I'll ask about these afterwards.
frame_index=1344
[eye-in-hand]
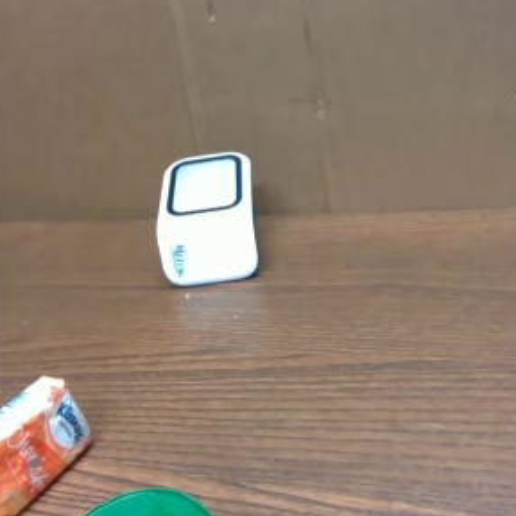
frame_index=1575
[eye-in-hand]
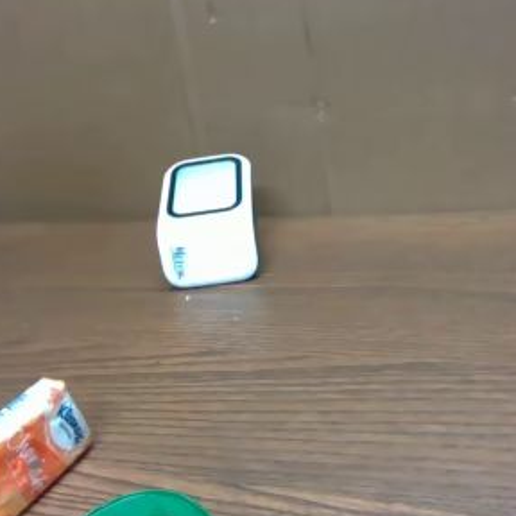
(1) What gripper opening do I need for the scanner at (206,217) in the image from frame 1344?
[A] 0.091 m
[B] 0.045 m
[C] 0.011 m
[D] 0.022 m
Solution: [A]
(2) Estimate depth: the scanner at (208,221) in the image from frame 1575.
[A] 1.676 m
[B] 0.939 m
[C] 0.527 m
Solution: [C]
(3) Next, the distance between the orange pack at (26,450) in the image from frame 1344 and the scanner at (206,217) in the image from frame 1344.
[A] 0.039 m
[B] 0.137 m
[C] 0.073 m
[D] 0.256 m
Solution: [D]
